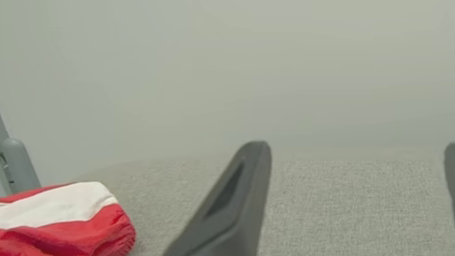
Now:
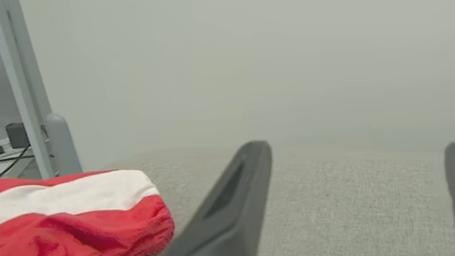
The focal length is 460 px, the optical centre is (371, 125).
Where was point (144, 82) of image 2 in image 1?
[101, 99]
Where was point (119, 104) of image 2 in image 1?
[77, 123]
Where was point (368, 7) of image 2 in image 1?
[319, 11]
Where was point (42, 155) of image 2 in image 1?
[1, 181]
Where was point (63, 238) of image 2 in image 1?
[25, 249]
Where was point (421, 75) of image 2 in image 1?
[376, 74]
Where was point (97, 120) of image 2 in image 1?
[56, 140]
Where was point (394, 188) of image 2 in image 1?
[348, 181]
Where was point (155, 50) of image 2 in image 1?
[110, 67]
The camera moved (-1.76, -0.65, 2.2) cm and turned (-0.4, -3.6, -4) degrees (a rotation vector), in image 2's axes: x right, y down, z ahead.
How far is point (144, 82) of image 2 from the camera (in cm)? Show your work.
In image 1: (101, 99)
Lens distortion: small
Corrected for the turn = (101, 99) rotated by (0.4, 3.6, 4) degrees = (141, 80)
Disparity in x = 141 - 144 = -3 px, too small to triangulate
Depth by eye ~ 77.6 cm
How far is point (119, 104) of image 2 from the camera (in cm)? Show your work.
In image 1: (77, 123)
Lens distortion: small
Corrected for the turn = (77, 123) rotated by (0.4, 3.6, 4) degrees = (117, 101)
Disparity in y = 101 - 104 = -3 px, too small to triangulate
Depth by eye ~ 80.2 cm
